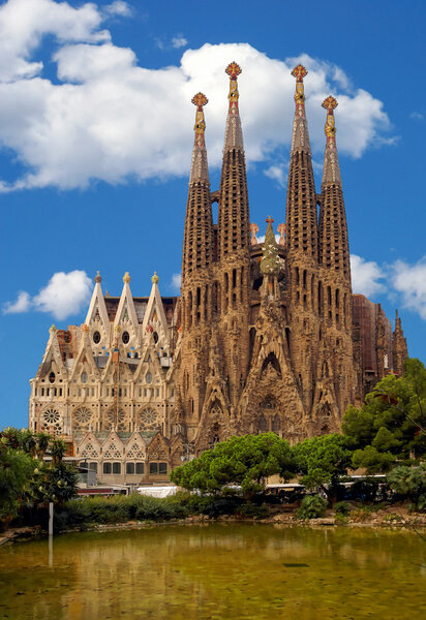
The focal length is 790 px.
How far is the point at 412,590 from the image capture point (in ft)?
78.1

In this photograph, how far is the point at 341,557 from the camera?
99.4 ft

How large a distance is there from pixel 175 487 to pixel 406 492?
1759cm

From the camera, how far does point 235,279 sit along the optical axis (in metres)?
78.2

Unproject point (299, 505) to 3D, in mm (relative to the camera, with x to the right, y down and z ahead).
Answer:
(5282, 11987, 48156)

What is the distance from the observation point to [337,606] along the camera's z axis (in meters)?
21.9

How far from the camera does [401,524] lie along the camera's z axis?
4134 centimetres

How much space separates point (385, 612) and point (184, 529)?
21.8 m

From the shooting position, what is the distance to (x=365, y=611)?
69.4 feet

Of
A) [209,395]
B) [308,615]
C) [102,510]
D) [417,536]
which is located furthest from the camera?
[209,395]

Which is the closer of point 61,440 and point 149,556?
point 149,556

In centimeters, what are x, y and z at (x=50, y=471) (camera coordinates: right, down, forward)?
(-811, 806, 3922)

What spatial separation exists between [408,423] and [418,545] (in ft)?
42.0

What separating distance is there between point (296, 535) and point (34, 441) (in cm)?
1403

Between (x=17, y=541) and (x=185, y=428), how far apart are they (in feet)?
133

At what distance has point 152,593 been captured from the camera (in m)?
23.8

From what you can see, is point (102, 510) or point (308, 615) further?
point (102, 510)

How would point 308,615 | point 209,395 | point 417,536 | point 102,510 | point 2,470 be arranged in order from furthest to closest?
point 209,395 > point 102,510 > point 417,536 > point 2,470 > point 308,615

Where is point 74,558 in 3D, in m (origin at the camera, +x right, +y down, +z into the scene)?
(-5.38, 9.69, 30.69)

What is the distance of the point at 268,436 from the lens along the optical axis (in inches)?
1987

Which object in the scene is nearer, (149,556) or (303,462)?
(149,556)

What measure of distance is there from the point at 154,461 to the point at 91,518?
29704 millimetres

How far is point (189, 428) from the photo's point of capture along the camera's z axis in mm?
75562
